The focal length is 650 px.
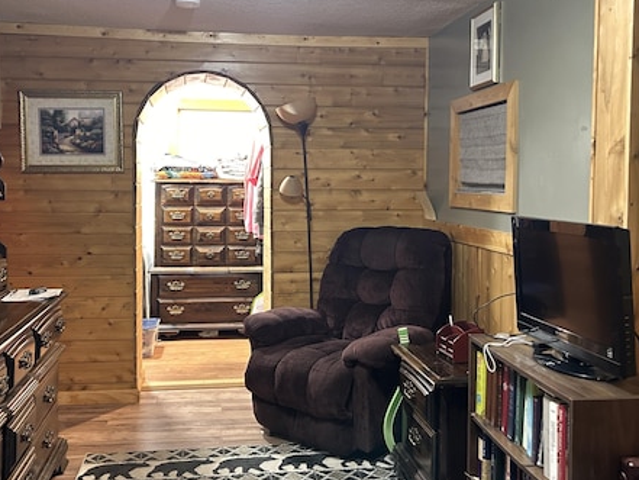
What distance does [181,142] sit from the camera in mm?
6153

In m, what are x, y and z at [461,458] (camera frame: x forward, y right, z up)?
(2.80, 0.59, -0.91)

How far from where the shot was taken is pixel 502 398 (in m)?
2.38

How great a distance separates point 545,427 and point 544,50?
1.61m

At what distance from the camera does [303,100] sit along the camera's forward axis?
4177 mm

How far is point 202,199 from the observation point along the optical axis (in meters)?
5.72

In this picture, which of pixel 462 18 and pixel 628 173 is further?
pixel 462 18

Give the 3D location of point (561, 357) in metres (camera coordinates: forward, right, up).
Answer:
(2.27, 0.82, -0.39)

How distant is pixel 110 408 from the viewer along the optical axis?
13.5 feet

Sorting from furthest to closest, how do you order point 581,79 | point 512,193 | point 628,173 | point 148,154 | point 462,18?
point 148,154, point 462,18, point 512,193, point 581,79, point 628,173

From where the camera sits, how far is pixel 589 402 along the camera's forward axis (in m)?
1.87

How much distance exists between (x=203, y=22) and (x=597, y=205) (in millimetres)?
2548

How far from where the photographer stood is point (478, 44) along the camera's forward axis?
3.43 m

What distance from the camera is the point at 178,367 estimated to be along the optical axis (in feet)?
16.0

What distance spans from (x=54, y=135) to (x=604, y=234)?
10.8 ft

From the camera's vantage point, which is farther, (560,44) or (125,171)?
(125,171)

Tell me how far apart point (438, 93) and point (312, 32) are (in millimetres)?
899

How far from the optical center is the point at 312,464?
3.35m

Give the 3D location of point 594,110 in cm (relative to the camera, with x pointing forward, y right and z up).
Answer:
(233, 98, 46)

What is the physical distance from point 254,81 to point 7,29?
1.55 metres

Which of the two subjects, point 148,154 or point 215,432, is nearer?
point 215,432

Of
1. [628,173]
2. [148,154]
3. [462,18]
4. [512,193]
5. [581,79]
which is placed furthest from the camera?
[148,154]

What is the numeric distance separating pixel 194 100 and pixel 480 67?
341cm
